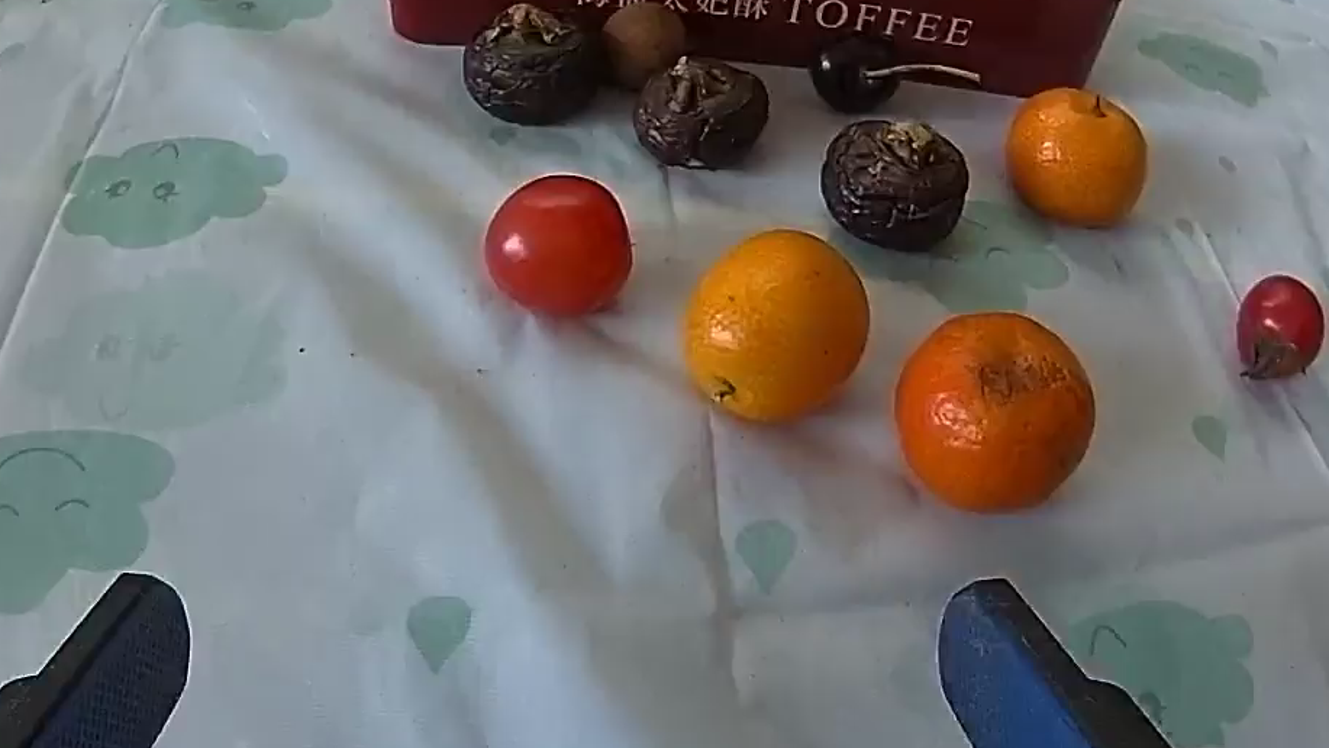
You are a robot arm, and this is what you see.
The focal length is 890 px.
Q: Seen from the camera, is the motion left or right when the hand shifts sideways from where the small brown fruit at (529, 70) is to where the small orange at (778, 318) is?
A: Right
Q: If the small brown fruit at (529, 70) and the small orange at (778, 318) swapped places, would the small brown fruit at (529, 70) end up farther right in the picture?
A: Yes
